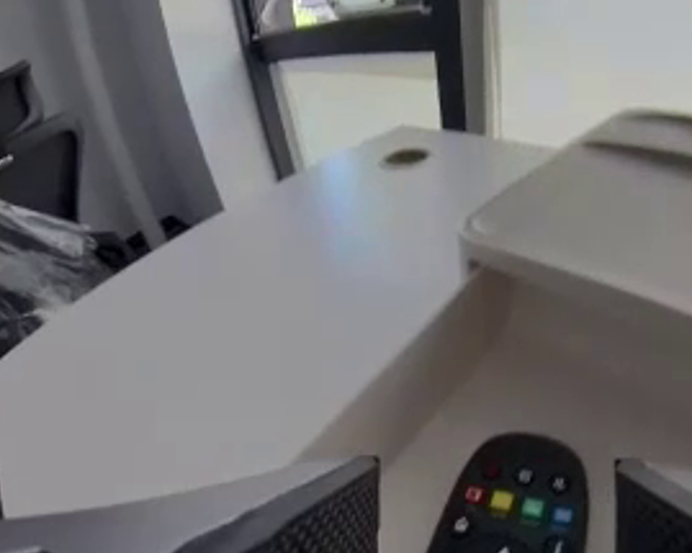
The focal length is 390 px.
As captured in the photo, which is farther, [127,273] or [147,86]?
[147,86]

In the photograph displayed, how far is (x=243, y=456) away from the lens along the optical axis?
0.208 m

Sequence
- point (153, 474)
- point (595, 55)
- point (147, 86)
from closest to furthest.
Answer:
point (153, 474) → point (595, 55) → point (147, 86)

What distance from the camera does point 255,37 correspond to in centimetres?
135.0

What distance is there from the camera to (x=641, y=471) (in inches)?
2.97

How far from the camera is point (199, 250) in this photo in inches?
15.82

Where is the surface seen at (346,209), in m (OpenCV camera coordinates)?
(-0.001, -0.065, 0.388)

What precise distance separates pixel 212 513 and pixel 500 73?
3.064ft

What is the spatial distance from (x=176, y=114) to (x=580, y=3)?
145.6 cm

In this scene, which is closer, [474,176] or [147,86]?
[474,176]

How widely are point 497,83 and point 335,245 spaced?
2.317 feet

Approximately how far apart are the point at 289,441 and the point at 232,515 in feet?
0.427

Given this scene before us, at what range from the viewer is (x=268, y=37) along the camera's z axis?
127.6 cm

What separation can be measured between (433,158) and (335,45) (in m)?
0.791

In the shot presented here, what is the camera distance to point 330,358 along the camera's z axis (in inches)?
9.62

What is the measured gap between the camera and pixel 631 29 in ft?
1.624

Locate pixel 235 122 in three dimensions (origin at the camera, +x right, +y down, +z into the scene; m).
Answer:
(-0.444, -0.578, 1.503)

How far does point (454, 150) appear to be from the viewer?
453mm

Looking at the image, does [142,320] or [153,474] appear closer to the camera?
[153,474]

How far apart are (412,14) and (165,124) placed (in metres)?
1.319

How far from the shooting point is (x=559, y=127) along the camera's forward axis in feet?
2.381

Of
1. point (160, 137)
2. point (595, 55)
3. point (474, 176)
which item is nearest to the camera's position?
point (474, 176)

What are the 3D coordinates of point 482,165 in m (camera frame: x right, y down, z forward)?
(0.146, -0.125, 0.404)
